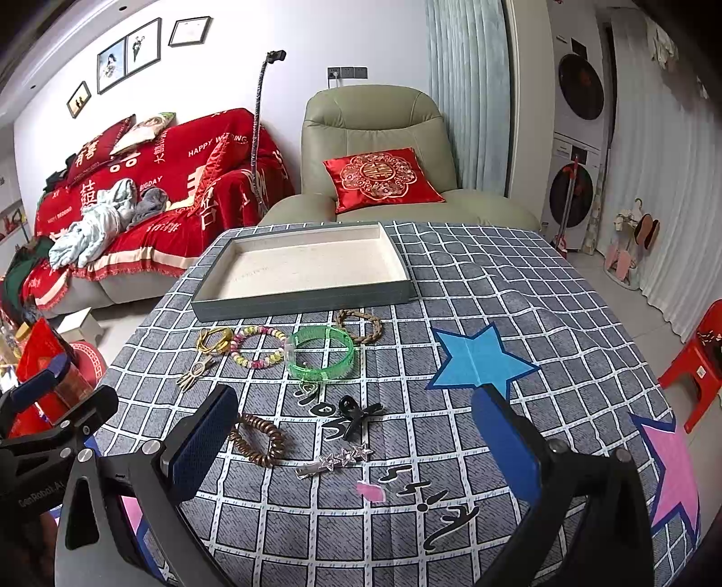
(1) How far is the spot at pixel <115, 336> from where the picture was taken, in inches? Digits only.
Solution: 43.6
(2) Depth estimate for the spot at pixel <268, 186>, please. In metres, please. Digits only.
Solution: 1.265
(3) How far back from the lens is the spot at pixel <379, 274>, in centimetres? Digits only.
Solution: 40.9
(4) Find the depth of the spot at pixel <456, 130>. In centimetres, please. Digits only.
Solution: 119.4
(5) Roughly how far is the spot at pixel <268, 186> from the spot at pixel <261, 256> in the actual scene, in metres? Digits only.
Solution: 0.980
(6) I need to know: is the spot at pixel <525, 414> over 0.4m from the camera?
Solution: No
